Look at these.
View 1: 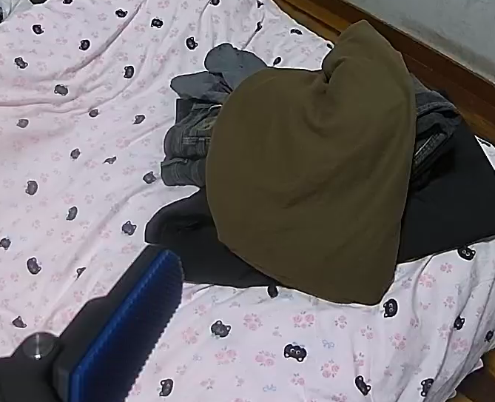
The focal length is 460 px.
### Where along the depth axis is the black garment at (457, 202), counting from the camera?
roughly 28.6in

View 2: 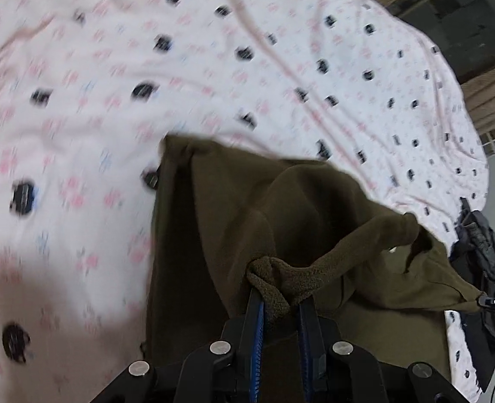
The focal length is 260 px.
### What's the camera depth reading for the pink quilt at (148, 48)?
roughly 12.7in

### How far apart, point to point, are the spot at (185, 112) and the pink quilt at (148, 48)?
roughly 5.4in

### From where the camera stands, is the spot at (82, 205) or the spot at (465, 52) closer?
the spot at (82, 205)

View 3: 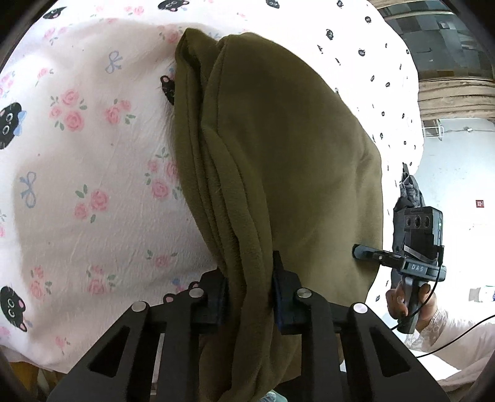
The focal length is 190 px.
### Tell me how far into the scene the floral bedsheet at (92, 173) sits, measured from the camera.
roughly 3.7in

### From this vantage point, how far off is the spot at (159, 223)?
roughly 4.9in

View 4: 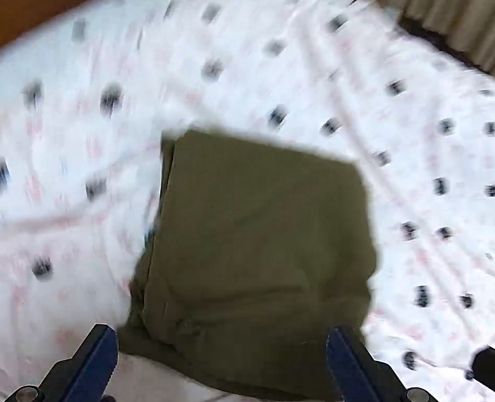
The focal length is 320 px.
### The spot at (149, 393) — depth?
roughly 11.4in

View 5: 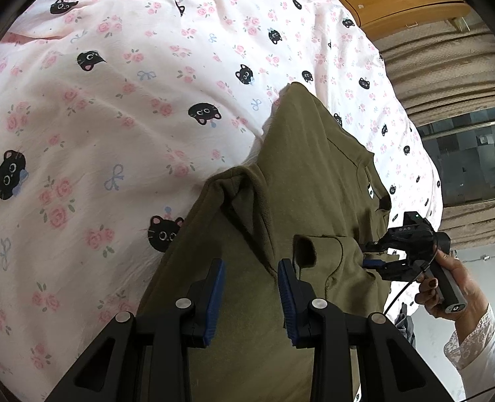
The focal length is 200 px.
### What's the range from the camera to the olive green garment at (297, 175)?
roughly 9.7in

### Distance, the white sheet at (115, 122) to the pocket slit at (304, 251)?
roughly 9.5in

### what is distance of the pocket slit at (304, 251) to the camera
roughly 9.2in

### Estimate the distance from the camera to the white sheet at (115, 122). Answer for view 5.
roughly 5.0in

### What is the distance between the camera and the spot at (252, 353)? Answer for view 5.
roughly 6.5in

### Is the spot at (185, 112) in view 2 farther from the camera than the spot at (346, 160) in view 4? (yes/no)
no

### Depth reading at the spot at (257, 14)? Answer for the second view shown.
roughly 17.7in

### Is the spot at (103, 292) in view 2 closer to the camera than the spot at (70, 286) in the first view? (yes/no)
yes

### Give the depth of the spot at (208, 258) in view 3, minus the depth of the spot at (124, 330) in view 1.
1.8in

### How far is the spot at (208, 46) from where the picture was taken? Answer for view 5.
roughly 8.1in

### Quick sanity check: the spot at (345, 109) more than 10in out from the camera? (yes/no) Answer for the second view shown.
yes

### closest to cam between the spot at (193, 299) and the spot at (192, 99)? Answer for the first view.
the spot at (193, 299)

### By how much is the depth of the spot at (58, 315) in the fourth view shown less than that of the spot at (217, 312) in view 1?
15.3in

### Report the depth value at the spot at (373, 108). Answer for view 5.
roughly 16.3in

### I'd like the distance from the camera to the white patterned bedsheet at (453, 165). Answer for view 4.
roughly 22.3in

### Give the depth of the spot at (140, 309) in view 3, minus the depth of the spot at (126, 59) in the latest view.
-3.0in

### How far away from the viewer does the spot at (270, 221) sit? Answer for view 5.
roughly 7.2in

